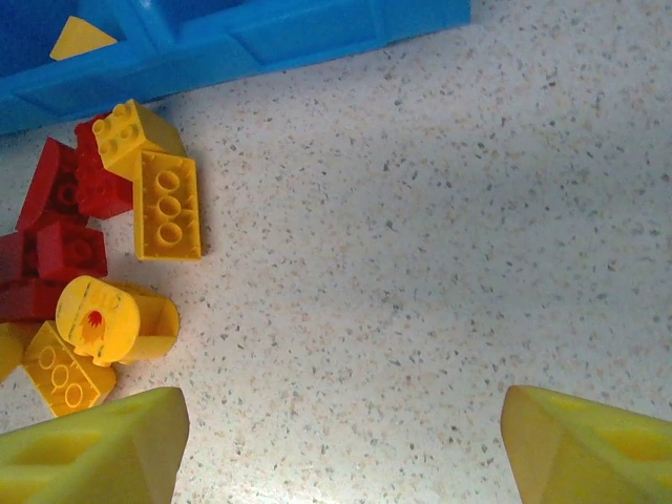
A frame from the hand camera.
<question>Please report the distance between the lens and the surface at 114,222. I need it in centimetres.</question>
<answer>27 centimetres.</answer>
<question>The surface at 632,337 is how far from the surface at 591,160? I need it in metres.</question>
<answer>roughly 0.08 metres</answer>
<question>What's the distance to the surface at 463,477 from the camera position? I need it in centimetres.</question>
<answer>I'd say 18 centimetres.</answer>
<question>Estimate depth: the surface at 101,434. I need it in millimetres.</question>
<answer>Estimated at 69 millimetres.</answer>
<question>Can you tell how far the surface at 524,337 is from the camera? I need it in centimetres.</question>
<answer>Approximately 18 centimetres.</answer>
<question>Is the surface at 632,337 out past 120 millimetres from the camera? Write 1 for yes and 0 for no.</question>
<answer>1</answer>
